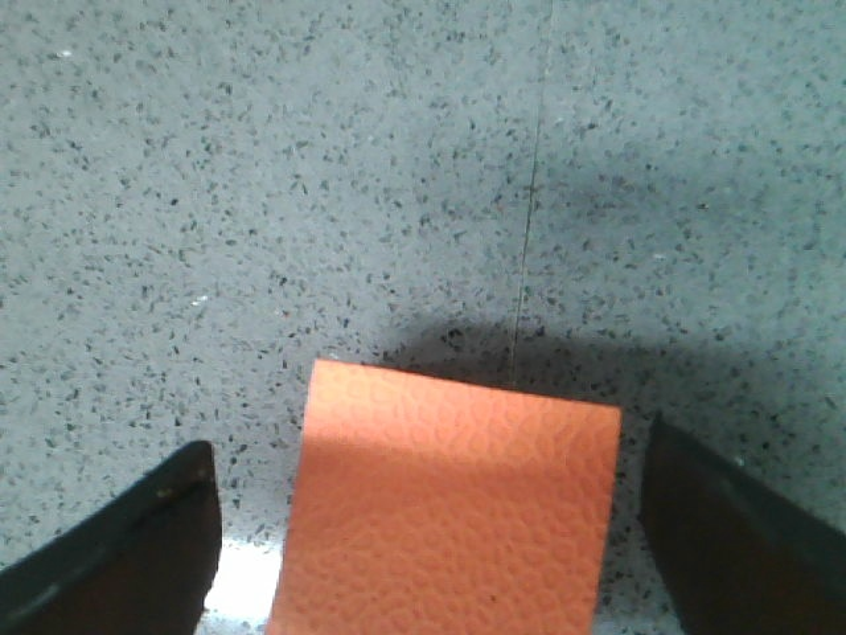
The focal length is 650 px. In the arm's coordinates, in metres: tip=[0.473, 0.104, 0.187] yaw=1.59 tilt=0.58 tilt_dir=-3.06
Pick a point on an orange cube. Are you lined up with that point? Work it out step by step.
Orange cube: pixel (450, 508)
Going straight down, the gripper lands at: (437, 479)
Error right in the picture ≈ 0.002 m
Error up in the picture ≈ -0.006 m
Picture right, in the arm's axes = (cos(yaw), sin(yaw)) = (cos(1.59), sin(1.59)) = (-0.019, 1.000)
Picture up, in the arm's axes = (-sin(yaw), cos(yaw)) = (-1.000, -0.019)
Move = error right * picture right + error up * picture up = 0.002 * (-0.019, 1.000) + (-0.006) * (-1.000, -0.019) = (0.006, 0.002) m
New position = tip + move = (0.473, 0.104) + (0.006, 0.002) = (0.479, 0.106) m
Length of the move = sqrt(0.006^2 + 0.002^2) = 0.006 m
Lined up (within 0.02 m)? 0.006 < 0.02, so yes
